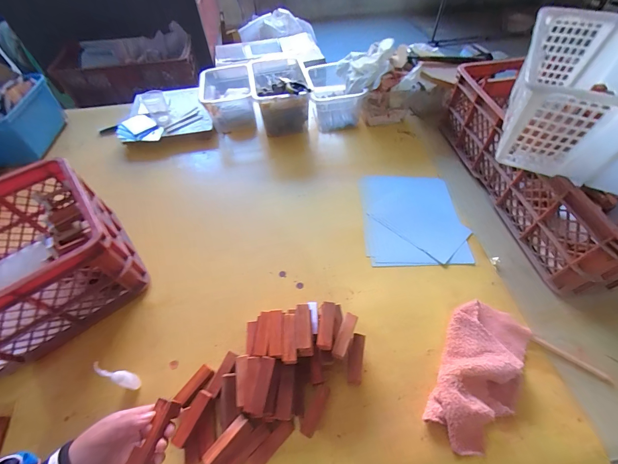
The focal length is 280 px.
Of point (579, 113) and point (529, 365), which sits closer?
point (579, 113)

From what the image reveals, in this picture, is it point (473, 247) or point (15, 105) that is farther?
point (15, 105)

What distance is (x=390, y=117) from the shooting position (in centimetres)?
91.7

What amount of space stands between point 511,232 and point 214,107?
0.900m

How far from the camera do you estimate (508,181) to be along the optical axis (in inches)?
26.18

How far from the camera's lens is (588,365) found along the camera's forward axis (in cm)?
49.9

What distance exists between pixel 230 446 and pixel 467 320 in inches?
18.39

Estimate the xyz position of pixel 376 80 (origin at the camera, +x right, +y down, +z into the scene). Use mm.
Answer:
(204, -457, 830)

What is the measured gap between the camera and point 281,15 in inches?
68.75

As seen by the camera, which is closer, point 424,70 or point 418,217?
point 418,217

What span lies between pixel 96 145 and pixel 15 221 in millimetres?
372

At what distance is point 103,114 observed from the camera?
1.023m

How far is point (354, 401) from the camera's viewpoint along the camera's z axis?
1.575ft

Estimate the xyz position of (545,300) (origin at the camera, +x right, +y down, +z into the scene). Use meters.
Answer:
(0.489, 0.142, 0.571)

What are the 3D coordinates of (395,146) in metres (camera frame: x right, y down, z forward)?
(0.281, -0.276, 0.891)

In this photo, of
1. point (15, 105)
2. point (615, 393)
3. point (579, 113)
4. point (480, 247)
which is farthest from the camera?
point (15, 105)

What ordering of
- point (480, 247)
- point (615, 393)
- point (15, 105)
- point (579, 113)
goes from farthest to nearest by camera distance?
point (15, 105) → point (480, 247) → point (615, 393) → point (579, 113)

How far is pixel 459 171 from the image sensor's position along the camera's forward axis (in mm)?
804

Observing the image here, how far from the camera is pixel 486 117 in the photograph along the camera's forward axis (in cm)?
71.3

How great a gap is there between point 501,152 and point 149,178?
94.9 centimetres

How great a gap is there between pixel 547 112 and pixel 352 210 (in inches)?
15.74

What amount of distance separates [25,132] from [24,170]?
1.201ft

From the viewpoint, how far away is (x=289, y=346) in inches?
17.97
